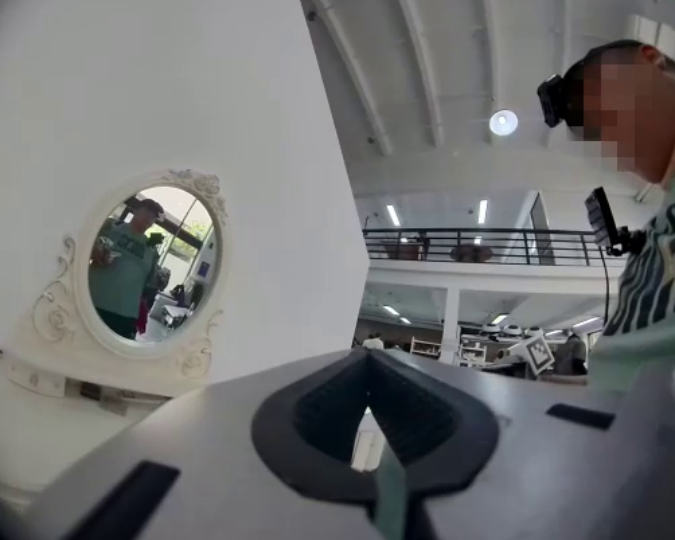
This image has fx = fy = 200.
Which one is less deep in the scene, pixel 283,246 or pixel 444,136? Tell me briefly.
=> Pixel 283,246 is nearer the lens.
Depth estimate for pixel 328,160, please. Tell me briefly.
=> Maybe 4.6 ft.
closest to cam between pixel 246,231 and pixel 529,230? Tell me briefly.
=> The closer one is pixel 246,231.
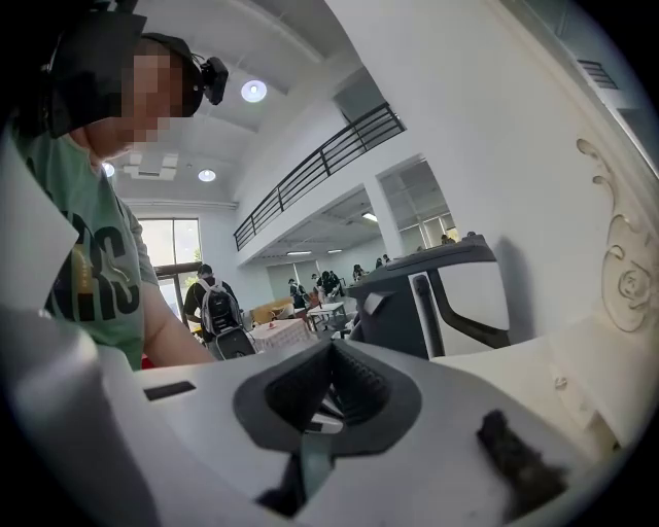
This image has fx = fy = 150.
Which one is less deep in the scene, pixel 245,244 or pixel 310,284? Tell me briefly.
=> Pixel 245,244 is nearer the lens.
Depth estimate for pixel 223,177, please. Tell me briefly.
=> Maybe 14.4 ft.
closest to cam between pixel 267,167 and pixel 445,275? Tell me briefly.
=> The closer one is pixel 445,275.
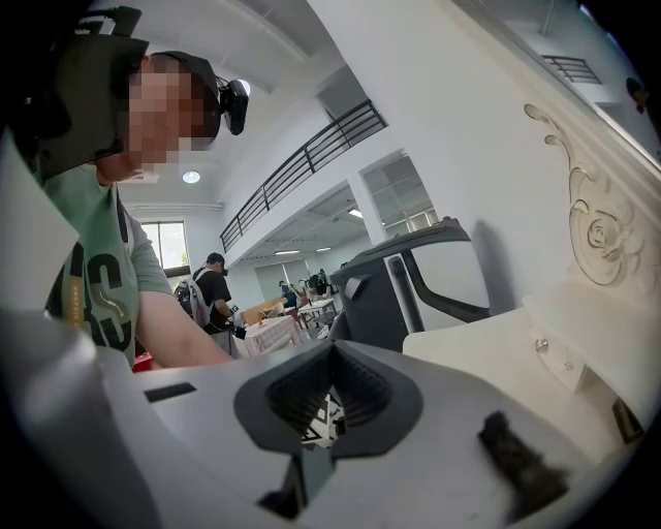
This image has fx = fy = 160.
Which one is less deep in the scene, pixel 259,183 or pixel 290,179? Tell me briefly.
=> Pixel 290,179 is nearer the lens.
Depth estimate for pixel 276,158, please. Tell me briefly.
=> Maybe 10.9 ft.
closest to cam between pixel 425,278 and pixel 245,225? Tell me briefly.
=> The closer one is pixel 425,278.
